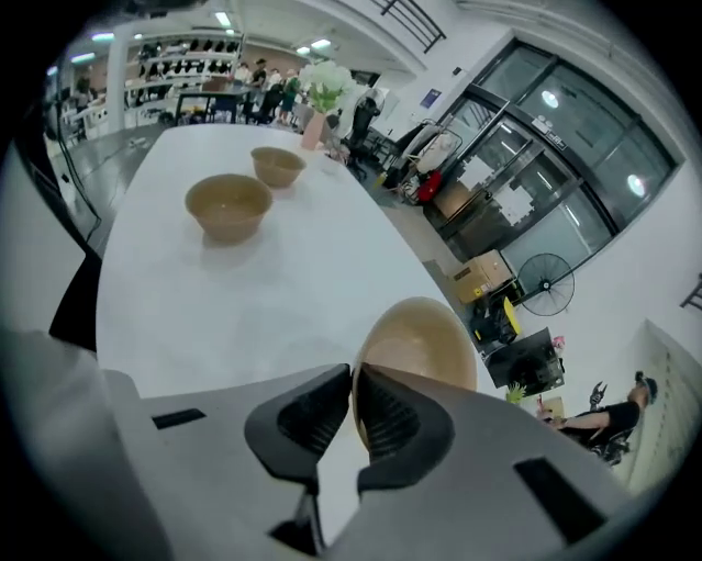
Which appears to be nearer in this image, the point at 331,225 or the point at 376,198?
the point at 331,225

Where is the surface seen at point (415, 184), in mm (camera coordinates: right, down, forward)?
(1285, -1920, 2967)

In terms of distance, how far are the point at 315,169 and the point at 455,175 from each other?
3624 mm

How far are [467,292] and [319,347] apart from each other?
8.457ft

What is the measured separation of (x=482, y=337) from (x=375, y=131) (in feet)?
15.724

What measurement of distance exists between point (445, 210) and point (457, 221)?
358mm

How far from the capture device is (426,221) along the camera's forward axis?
10.832 ft

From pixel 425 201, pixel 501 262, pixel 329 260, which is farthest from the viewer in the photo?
pixel 425 201

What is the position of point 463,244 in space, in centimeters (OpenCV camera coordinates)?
(220.9, -72.8, 290.5)

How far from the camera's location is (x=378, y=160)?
8.376 feet

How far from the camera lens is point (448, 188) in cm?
289.8

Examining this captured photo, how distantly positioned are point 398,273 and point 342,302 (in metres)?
0.169

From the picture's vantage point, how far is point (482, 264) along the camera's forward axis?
2055 millimetres

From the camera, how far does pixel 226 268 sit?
0.206m

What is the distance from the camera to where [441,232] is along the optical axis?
3.230 metres

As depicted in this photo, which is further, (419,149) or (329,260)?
(419,149)

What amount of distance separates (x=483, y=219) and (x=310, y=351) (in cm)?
359.0

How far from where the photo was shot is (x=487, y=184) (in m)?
2.291

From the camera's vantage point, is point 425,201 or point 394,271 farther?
point 425,201

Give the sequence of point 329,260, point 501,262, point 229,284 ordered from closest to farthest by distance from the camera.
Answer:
point 229,284
point 329,260
point 501,262

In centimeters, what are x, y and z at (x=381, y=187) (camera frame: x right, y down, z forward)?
(62.2, -191.6, 314.9)

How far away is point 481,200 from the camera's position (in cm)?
244.5

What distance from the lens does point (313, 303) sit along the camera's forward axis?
0.800 feet
